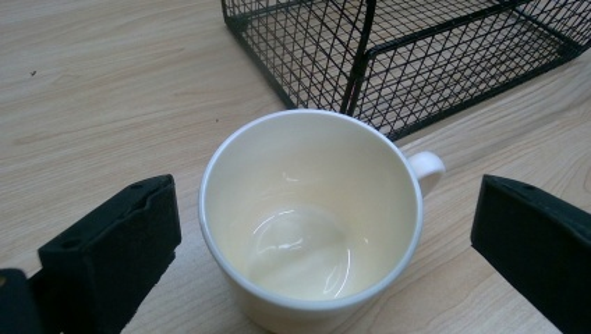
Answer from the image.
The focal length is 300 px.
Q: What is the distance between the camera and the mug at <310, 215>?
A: 20.3 centimeters
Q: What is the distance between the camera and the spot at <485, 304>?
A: 18.0 centimeters
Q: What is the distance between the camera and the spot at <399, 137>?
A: 24.1 centimeters
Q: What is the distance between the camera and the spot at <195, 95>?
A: 25.6 centimeters
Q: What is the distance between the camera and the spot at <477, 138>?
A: 25.0 centimeters
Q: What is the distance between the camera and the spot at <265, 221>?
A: 19.7 centimeters
